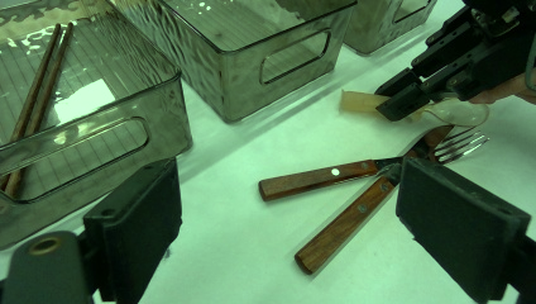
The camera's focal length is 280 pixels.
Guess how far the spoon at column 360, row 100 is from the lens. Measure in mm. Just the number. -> 269
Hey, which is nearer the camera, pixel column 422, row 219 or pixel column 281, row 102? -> pixel column 422, row 219
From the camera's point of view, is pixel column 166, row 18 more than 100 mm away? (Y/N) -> Y
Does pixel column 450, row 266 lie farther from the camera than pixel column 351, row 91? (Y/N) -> N
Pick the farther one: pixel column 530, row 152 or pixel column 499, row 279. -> pixel column 530, row 152
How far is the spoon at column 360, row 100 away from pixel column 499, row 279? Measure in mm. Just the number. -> 223
